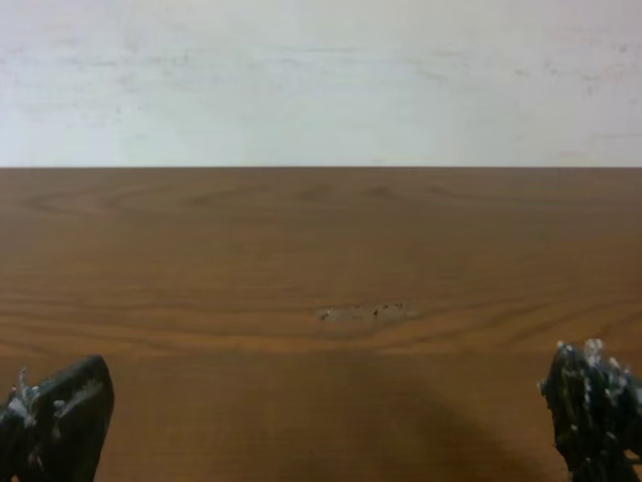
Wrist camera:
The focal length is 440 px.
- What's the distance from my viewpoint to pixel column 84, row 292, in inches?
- About 14.9 in.
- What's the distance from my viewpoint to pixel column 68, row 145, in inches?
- About 23.2 in.
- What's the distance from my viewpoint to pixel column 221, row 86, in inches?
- About 21.8 in.
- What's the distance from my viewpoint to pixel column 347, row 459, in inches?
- About 10.0 in.
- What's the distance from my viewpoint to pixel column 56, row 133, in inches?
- About 22.8 in.
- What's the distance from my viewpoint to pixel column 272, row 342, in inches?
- About 13.0 in.
